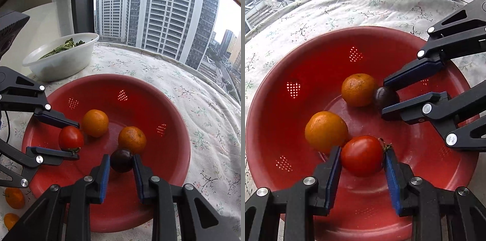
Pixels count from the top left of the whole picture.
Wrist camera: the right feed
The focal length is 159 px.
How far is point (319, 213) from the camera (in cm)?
6.6
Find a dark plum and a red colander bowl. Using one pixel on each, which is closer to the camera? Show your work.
Dark plum: at (385, 98), depth ≈ 15.8 cm
Red colander bowl: at (392, 226), depth ≈ 8.5 cm
Comparison: 8.5 < 15.8
Answer: red colander bowl
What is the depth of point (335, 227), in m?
0.088
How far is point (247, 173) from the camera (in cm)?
16.2
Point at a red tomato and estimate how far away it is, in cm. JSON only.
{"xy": [362, 155], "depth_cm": 10.8}
